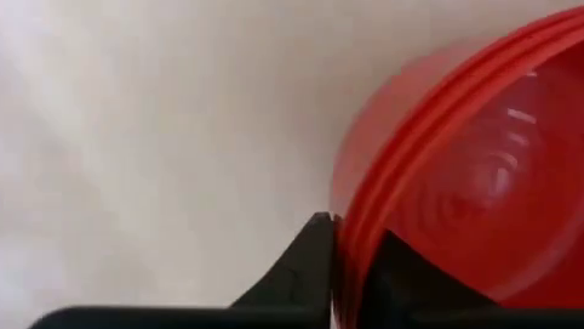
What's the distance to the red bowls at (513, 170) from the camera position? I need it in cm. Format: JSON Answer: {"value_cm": 13.8}
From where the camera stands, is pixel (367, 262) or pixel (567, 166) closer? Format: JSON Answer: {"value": "pixel (367, 262)"}
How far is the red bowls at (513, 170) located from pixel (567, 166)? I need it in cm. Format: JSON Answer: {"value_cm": 1.9}
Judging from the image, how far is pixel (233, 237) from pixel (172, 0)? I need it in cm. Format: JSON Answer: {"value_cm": 9.8}
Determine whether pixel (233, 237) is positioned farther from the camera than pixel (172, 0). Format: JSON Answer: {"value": true}
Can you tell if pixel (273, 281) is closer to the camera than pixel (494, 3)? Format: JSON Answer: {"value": true}
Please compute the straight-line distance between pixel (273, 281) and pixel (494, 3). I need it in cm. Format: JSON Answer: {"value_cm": 11.5}
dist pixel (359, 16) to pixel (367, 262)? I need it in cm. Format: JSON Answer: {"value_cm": 8.7}
